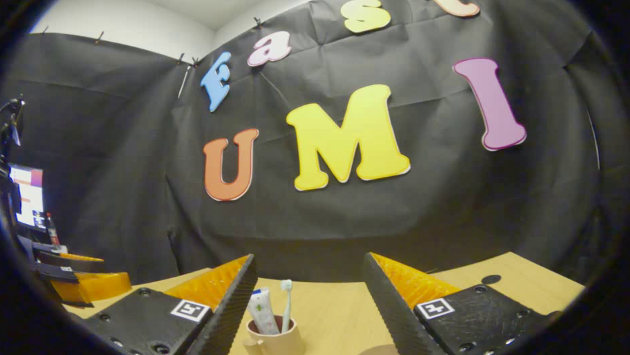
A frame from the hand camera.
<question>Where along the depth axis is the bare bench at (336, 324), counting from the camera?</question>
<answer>36 centimetres</answer>
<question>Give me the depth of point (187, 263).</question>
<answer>92 centimetres</answer>
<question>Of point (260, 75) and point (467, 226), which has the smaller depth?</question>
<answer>point (467, 226)</answer>
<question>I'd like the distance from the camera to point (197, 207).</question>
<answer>91 centimetres</answer>
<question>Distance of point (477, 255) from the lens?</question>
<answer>45 centimetres</answer>
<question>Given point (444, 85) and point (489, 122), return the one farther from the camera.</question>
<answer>point (444, 85)</answer>
